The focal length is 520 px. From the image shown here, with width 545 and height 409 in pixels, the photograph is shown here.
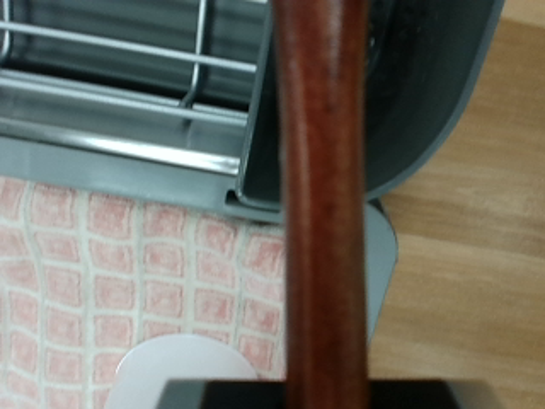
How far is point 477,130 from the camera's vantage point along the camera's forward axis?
29.7 cm

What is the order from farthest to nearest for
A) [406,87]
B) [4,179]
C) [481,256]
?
[481,256] → [4,179] → [406,87]

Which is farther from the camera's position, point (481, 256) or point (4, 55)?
point (481, 256)

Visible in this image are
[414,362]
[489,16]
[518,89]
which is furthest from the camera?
[414,362]

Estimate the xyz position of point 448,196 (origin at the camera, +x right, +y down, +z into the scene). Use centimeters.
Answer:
(10.1, -0.4, 31.5)

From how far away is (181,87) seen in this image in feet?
0.822

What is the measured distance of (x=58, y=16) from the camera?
0.245 m

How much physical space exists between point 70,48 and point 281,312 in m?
0.158

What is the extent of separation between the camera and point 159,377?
240 millimetres

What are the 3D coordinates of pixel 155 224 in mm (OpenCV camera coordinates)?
(-51, 8, 212)

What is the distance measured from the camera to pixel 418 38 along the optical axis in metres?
0.187

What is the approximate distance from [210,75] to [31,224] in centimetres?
10.3

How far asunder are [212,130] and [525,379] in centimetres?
30.4

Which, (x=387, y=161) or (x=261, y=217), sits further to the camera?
(x=261, y=217)

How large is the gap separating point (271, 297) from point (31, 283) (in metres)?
0.111

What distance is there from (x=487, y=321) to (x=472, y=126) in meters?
0.139

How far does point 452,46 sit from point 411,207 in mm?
182

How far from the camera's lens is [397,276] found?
34.0 cm

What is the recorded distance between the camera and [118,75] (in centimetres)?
25.0

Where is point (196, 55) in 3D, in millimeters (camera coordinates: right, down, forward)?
(-38, -66, 234)

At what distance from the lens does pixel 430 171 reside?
308mm

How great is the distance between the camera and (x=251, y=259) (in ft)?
0.687
